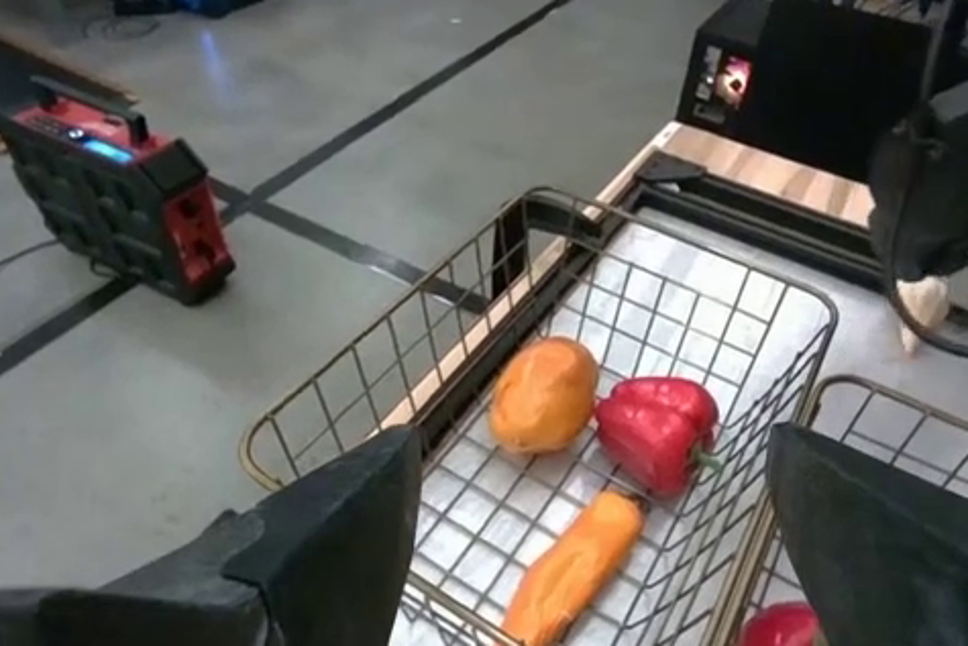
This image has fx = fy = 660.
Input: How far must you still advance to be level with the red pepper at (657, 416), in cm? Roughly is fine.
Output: Approximately 27 centimeters.
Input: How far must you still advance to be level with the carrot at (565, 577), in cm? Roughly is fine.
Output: Approximately 19 centimeters.
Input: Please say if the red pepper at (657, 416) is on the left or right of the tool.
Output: Right.
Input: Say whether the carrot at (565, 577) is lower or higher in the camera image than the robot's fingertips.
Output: Lower.
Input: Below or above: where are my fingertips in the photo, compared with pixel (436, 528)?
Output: Above.
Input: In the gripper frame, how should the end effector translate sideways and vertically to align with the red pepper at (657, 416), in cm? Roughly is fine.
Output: 6 centimeters right; 13 centimeters down.
